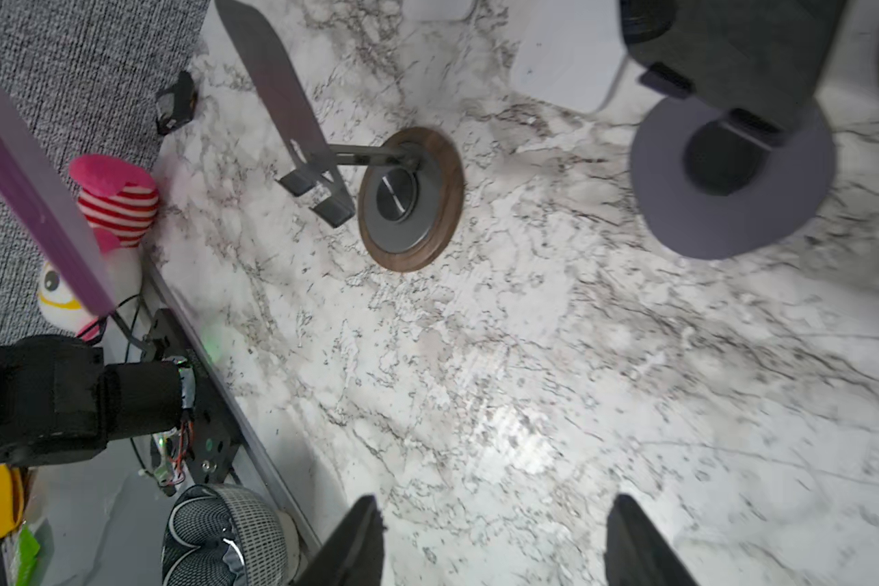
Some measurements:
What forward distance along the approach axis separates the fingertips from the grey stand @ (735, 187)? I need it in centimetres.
14.0cm
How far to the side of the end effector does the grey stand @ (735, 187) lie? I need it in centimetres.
right: 10.9cm
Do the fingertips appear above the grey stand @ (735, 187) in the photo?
no
